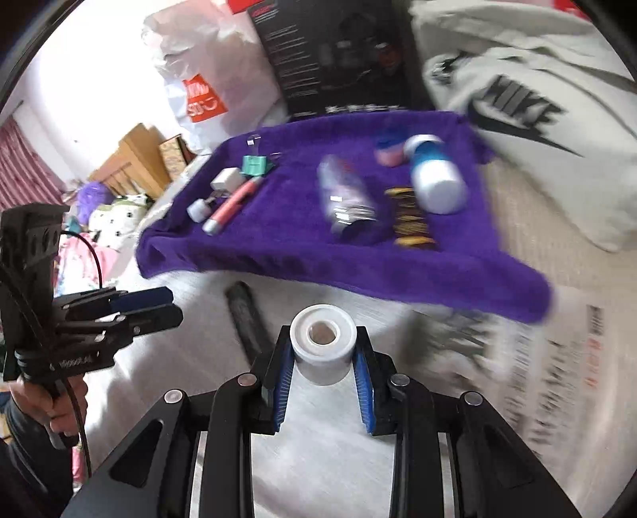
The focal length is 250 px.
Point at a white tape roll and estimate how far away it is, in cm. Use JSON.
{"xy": [321, 331], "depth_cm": 11.0}
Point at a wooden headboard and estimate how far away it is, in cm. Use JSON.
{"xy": [142, 164], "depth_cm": 63.0}
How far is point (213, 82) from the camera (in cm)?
24.7
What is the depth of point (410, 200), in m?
0.178
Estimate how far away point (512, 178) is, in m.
0.182
